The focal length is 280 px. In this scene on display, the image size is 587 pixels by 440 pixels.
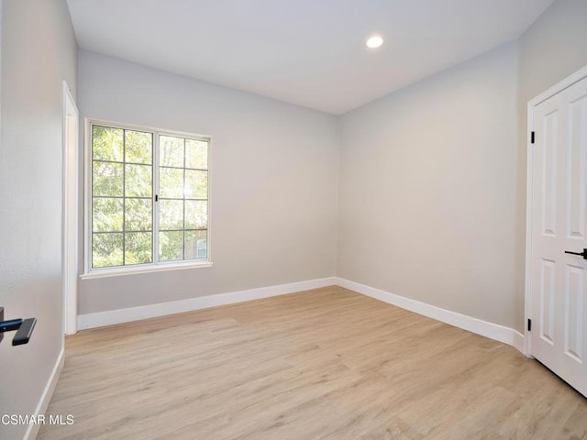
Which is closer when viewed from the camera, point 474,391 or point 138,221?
point 474,391

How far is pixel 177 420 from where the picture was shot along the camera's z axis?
1.71 m

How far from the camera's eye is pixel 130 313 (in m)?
3.20

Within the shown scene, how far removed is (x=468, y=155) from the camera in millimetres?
3043

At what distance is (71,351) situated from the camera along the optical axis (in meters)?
2.50

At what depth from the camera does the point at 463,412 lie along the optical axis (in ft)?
5.84

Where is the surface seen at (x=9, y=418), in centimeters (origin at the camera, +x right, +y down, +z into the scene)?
(-125, 88, 125)

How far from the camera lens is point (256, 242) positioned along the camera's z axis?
13.4 feet

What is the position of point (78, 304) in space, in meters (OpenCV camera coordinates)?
(-2.23, 0.88, 2.94)

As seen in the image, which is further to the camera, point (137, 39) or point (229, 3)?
point (137, 39)

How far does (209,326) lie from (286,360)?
3.61 feet

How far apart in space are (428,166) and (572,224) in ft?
5.27

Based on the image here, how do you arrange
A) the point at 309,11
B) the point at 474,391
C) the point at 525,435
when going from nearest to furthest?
the point at 525,435 → the point at 474,391 → the point at 309,11

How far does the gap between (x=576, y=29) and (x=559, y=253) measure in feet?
5.30

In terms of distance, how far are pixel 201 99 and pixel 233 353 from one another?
3.01m

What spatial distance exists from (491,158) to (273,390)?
2.93 metres

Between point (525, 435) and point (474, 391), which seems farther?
point (474, 391)

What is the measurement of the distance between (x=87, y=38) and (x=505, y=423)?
15.0ft

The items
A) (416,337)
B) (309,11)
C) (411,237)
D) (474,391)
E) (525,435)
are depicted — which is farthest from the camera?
(411,237)

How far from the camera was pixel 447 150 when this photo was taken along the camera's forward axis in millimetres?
3238

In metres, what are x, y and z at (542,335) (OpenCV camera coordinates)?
(2.02, 0.94, 2.30)

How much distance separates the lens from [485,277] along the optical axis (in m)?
2.89

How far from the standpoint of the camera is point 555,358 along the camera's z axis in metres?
2.15
